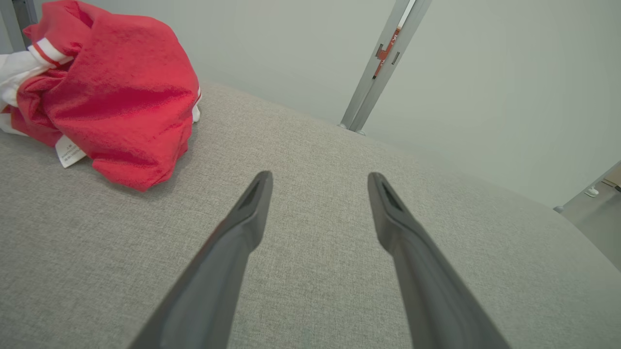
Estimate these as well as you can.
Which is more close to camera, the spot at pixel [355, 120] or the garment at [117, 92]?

The garment at [117, 92] is nearer.

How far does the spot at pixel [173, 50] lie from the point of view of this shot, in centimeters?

25.0 centimeters or so.

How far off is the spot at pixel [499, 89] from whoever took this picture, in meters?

The depth is 0.684 meters.

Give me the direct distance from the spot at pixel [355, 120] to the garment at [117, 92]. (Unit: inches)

About 26.5 inches apart.

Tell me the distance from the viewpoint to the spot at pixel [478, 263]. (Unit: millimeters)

About 281 millimeters.

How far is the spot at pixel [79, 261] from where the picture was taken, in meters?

Roughly 0.160 meters.

